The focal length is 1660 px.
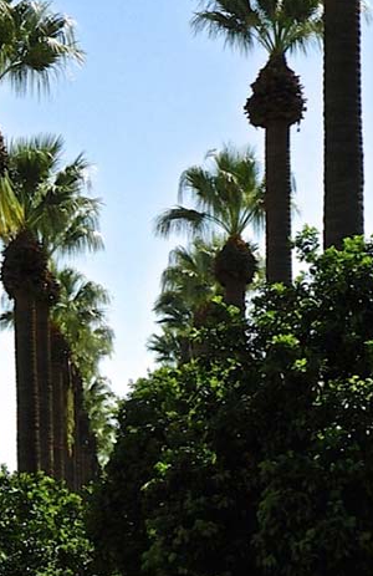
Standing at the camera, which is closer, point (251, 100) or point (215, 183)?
point (251, 100)

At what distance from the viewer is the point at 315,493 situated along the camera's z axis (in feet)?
58.8

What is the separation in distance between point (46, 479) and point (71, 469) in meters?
39.9

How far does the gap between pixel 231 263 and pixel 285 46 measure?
13394 millimetres

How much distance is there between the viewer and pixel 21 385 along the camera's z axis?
4266 cm

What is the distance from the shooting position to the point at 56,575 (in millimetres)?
34713

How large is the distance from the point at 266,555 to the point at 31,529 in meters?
11.4

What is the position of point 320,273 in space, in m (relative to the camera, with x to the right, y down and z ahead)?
(1.62, -0.18, 20.07)

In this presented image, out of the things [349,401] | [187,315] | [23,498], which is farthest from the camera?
[187,315]

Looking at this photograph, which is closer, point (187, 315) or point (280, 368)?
point (280, 368)

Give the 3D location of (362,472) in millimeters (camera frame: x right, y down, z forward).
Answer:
(1869, 1954, 17623)

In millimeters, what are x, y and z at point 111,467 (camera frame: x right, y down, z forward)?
(-1733, 4124, 38240)

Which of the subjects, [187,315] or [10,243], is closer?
[10,243]

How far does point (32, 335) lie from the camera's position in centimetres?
4408

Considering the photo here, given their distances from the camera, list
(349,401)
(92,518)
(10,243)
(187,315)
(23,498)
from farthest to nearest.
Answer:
(187,315), (10,243), (92,518), (23,498), (349,401)

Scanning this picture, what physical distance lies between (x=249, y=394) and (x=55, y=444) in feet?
142

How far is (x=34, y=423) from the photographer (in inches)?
1658

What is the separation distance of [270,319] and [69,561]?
22.6 metres

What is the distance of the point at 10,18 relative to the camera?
33.0 meters

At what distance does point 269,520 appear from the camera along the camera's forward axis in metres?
18.0

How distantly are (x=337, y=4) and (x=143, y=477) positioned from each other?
15030 millimetres

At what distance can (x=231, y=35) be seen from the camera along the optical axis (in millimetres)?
36063

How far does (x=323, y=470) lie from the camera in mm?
17812
